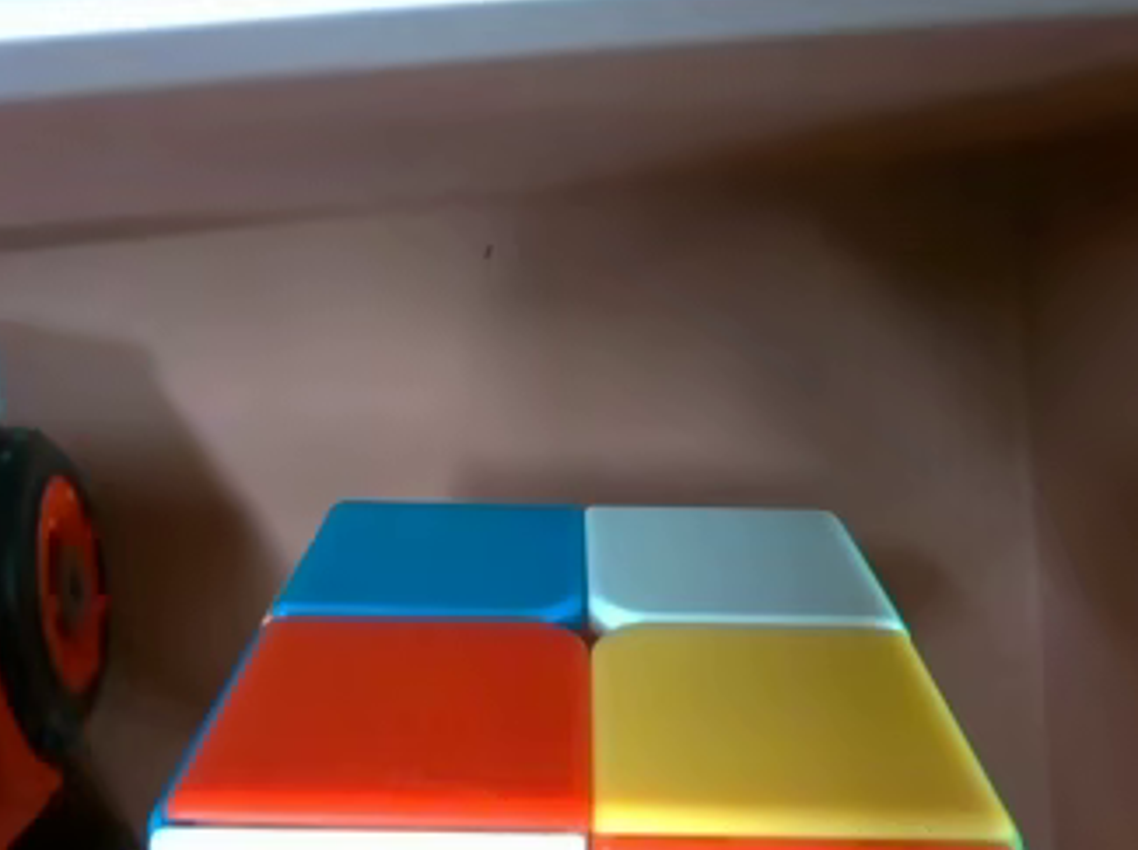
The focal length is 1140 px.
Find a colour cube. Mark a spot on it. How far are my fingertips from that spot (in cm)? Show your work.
Where the fingertips would meet: at (585, 846), depth ~ 9.5 cm
Colour cube: at (583, 823), depth ~ 7.2 cm
Ahead = object depth - fingertip depth = 7.2 - 9.5 = -2.3 cm
Right of the fingertips ~ 0.0 cm
Down from the fingertips ~ -1.0 cm
Total distance = sqrt(ahead**2 + right**2 + down**2) = sqrt((-2.3)**2 + 0.0**2 + (-1.0)**2) = 2.5 cm
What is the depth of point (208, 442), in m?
0.134
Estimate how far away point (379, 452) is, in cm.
13.8
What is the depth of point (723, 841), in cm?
7.1
